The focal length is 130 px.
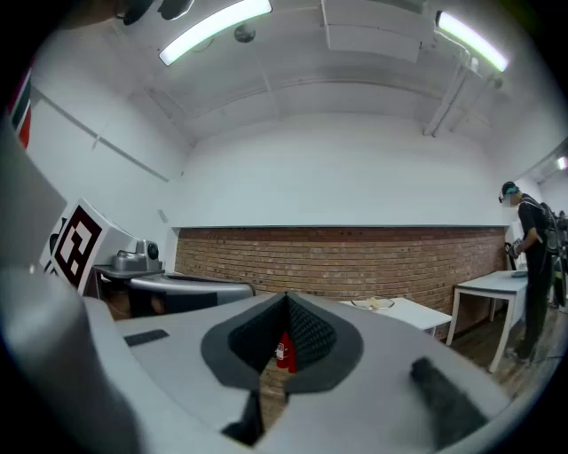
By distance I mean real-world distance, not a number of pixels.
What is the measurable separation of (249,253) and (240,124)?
6.862 ft

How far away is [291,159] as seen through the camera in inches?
58.57

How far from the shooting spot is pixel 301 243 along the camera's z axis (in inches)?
53.97

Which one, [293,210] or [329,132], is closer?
[293,210]

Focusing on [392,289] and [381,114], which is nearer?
[392,289]

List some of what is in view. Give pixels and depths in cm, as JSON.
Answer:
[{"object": "lid", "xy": [372, 303], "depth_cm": 83.2}]

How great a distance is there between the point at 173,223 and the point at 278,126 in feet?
7.112

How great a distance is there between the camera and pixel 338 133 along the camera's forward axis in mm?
1449

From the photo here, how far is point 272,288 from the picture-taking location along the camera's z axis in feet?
4.313

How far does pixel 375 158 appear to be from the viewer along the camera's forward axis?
1.263 metres

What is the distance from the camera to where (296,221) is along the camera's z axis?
1289 mm

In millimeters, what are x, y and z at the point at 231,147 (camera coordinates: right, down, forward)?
(-842, -1204, 1808)

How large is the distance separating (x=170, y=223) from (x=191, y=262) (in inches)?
28.45

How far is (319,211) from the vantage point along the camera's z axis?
1.262m

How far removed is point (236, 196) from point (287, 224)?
2.401 ft

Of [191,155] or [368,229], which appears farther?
[191,155]

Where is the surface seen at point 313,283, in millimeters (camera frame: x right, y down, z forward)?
(272, 564, 1239)

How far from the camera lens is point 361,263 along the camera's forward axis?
118.0 centimetres
